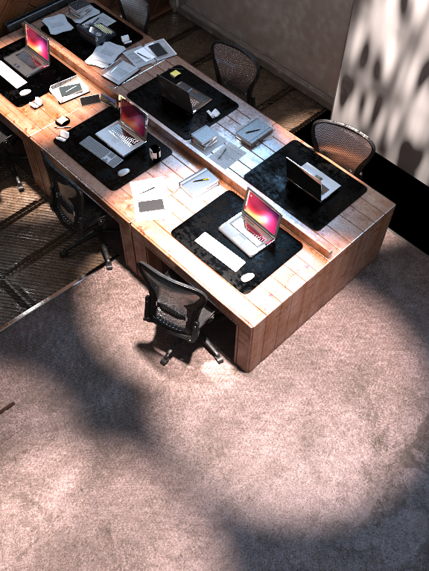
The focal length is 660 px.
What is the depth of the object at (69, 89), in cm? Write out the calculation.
Opposite edges: (53, 95), (84, 82)
Real size ≈ 31.7 cm
Apparent size = √((84 − 53)² + (95 − 82)²) = 34 px
Depth = focal length × real size ÷ apparent size = 660 × 31.7 ÷ 34 = 615.4 cm
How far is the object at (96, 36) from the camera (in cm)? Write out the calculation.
Opposite edges: (77, 25), (103, 43)
Real size ≈ 31.7 cm
Apparent size = √((103 − 77)² + (43 − 25)²) = 32 px
Depth = focal length × real size ÷ apparent size = 660 × 31.7 ÷ 32 = 653.8 cm
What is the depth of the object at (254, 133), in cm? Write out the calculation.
Opposite edges: (242, 143), (265, 123)
Real size ≈ 27.8 cm
Apparent size = √((265 − 242)² + (143 − 123)²) = 30 px
Depth = focal length × real size ÷ apparent size = 660 × 27.8 ÷ 30 = 611.6 cm
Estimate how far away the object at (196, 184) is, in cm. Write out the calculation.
Opposite edges: (184, 191), (213, 174)
Real size ≈ 28.2 cm
Apparent size = √((213 − 184)² + (191 − 174)²) = 34 px
Depth = focal length × real size ÷ apparent size = 660 × 28.2 ÷ 34 = 547.4 cm
